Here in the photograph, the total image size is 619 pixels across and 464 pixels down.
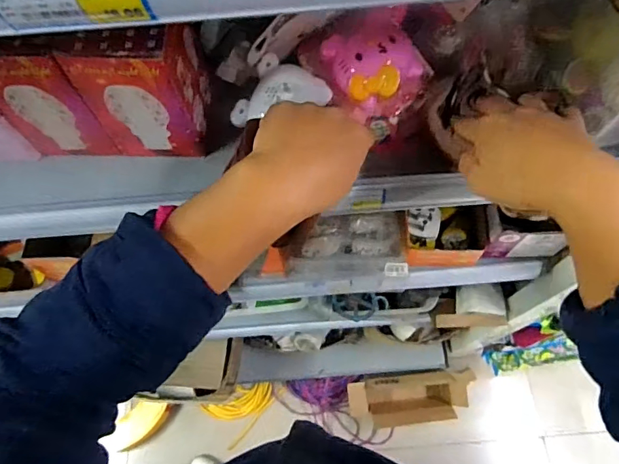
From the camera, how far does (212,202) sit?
30.3cm

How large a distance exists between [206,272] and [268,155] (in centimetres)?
8.8

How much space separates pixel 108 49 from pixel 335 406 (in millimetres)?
1266

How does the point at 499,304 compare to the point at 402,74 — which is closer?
the point at 402,74

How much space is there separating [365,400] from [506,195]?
3.623 ft

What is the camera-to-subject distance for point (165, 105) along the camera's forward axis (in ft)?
1.203

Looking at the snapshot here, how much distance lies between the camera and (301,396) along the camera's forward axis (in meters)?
1.394

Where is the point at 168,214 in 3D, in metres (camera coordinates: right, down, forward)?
(-0.095, -0.012, 0.314)

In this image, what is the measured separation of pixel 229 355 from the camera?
1.075 metres

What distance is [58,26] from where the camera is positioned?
22.3cm

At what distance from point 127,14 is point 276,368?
4.189 feet

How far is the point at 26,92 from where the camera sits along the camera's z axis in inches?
14.42

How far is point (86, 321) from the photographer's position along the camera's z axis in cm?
28.6

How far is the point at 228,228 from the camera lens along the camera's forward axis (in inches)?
12.00

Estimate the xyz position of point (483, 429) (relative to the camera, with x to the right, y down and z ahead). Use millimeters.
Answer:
(513, 579, 1409)

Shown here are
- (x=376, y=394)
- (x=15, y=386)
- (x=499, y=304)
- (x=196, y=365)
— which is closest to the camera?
(x=15, y=386)

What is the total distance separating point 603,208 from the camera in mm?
282

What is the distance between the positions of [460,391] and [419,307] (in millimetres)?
505

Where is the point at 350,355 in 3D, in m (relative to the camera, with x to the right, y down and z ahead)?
(0.112, 0.336, 1.297)

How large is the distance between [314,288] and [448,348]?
73.0cm

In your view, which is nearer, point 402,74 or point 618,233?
point 618,233

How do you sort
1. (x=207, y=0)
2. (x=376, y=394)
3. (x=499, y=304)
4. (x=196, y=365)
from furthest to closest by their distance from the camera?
(x=376, y=394) > (x=196, y=365) > (x=499, y=304) > (x=207, y=0)

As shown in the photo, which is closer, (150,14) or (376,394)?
(150,14)
